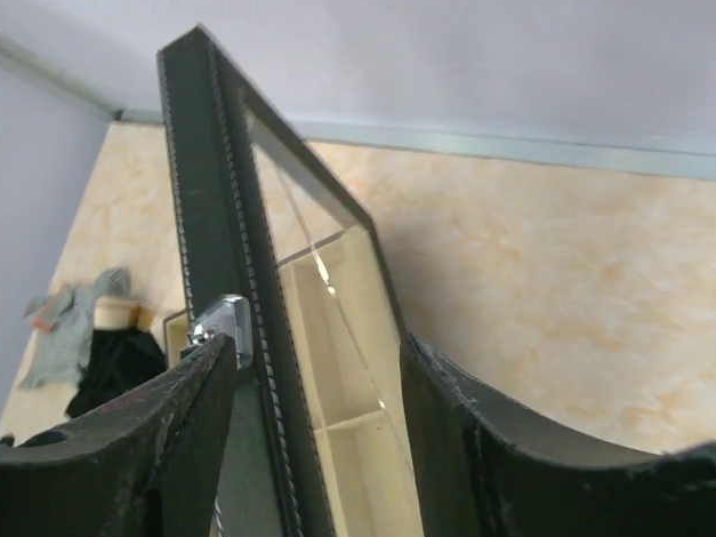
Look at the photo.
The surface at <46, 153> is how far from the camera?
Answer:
81.8 cm
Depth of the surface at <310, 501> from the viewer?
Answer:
16.3 cm
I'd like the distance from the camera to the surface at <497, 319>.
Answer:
41.9 cm
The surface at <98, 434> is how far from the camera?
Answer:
7.2 cm
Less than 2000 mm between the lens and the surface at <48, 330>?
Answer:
yes
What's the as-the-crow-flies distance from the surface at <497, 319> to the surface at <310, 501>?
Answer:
28.9 cm
